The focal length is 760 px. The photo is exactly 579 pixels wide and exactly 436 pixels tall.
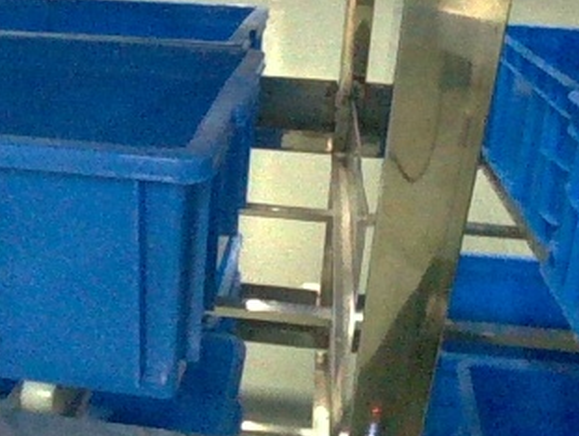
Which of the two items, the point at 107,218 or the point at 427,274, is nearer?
the point at 427,274

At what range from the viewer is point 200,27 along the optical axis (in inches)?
40.31

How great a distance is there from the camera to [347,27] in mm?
1040

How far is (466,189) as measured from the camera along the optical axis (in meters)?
0.316

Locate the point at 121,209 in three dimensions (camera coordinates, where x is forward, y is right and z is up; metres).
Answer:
(0.430, -0.096, 0.005)

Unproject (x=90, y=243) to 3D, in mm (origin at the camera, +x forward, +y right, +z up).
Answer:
(442, -117, -15)

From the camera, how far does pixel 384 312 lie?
355mm

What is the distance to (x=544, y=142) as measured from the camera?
2.451ft

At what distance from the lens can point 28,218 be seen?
439 mm

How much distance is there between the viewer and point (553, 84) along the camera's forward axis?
0.723 meters

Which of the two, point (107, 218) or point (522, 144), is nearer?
point (107, 218)

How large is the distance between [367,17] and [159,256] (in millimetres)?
680

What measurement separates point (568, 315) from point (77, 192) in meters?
0.388

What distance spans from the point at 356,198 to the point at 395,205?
467mm

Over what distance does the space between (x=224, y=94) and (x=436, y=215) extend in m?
0.273

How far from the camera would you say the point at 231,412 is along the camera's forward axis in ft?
3.183

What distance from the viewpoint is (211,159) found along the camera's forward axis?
0.421m

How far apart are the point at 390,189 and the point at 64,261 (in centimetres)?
22.4

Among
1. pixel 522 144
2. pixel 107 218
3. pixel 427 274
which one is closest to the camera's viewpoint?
pixel 427 274

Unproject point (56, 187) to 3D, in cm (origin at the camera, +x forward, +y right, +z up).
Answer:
(42.8, -13.4, 1.8)

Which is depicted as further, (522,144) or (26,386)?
(522,144)

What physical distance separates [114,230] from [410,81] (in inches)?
8.53

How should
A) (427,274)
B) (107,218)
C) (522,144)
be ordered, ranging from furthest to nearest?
1. (522,144)
2. (107,218)
3. (427,274)
